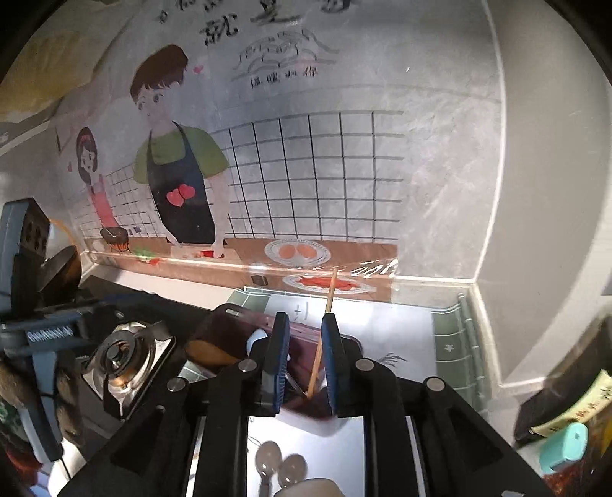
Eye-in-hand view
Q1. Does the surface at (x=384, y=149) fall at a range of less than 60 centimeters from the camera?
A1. yes

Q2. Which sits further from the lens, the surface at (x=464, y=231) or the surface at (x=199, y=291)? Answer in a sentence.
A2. The surface at (x=199, y=291) is deeper.

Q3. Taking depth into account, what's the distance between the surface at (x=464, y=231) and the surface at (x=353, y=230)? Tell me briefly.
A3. Somewhere around 17.3 centimeters.

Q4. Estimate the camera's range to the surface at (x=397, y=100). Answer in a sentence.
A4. The camera is 22.2 centimeters from the surface at (x=397, y=100).

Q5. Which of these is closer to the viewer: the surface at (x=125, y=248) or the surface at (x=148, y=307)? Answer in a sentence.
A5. The closer one is the surface at (x=148, y=307).

